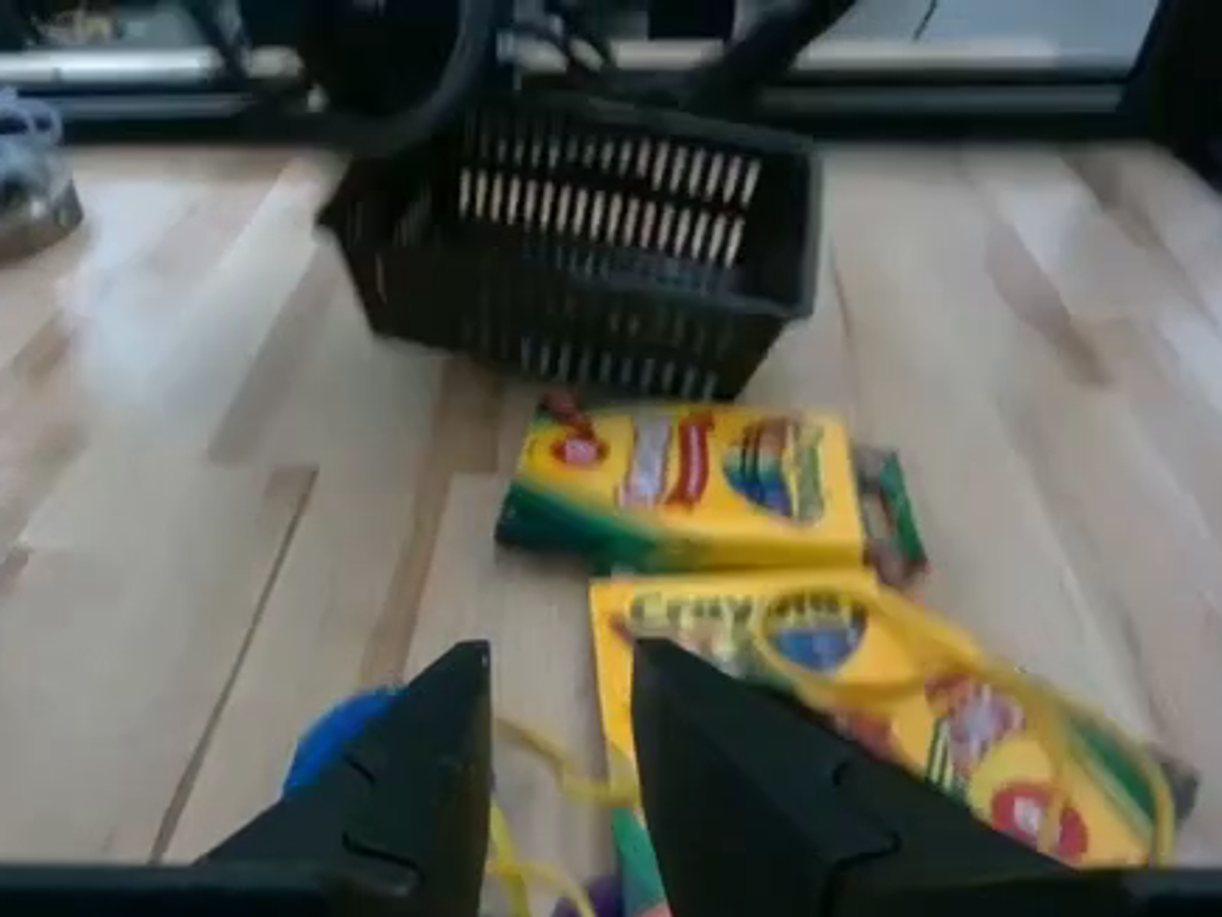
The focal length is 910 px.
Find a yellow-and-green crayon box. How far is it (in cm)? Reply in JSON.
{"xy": [660, 489], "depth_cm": 25.6}
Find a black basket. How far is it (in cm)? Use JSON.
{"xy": [578, 242], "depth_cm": 38.6}
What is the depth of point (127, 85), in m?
0.561
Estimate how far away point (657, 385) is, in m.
0.306
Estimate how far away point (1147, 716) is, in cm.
21.3
